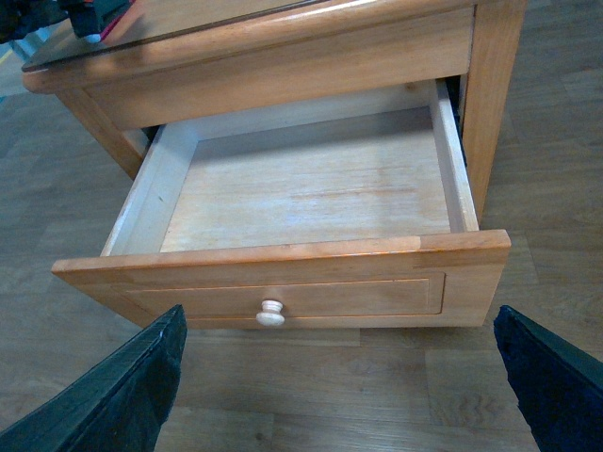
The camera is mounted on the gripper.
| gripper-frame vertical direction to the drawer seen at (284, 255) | down |
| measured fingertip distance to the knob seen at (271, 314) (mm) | 231 |
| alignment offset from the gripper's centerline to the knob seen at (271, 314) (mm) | left: 35; down: 155 |
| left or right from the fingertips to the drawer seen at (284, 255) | left |
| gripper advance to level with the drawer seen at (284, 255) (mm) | 153 |
